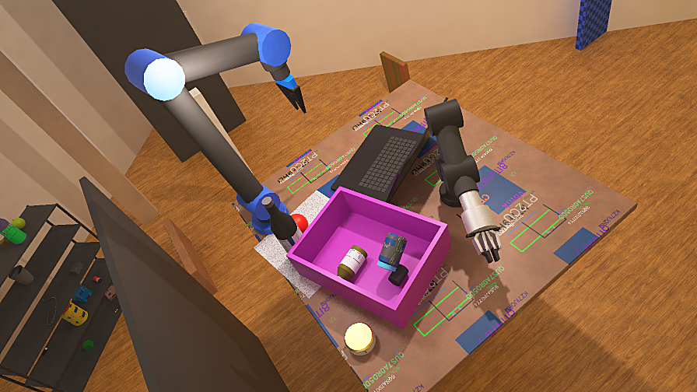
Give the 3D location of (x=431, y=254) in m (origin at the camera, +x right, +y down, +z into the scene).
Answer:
(0.234, 0.166, 1.259)

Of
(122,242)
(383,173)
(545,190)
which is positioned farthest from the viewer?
(383,173)

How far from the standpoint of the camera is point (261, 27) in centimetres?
130.6

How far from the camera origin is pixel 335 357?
2.184m

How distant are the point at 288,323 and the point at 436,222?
135.3 centimetres

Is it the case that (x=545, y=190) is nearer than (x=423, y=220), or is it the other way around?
(x=423, y=220)

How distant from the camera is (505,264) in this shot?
129.6 centimetres

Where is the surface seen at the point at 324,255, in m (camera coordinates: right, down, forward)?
(-0.079, 0.199, 1.488)

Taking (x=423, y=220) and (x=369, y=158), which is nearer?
(x=423, y=220)

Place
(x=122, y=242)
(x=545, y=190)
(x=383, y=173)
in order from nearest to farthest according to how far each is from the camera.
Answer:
(x=122, y=242), (x=545, y=190), (x=383, y=173)

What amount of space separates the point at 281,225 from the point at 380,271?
1.109 feet

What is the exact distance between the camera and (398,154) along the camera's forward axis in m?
1.680

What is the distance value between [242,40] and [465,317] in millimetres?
996

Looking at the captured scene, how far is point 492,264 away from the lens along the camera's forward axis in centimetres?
130.7

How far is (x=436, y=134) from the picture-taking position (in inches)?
49.91

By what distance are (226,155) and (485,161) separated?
874 mm

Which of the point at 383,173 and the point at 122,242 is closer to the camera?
the point at 122,242

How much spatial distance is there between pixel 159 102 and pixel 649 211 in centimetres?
226.7

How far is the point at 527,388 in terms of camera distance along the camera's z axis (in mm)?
1868

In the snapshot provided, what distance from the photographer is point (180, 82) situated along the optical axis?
114.4cm

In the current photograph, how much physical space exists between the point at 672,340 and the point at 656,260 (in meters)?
0.381

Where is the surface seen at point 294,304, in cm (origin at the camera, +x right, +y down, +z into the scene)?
(-29.5, 59.3, 243.8)

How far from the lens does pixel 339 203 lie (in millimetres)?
1513
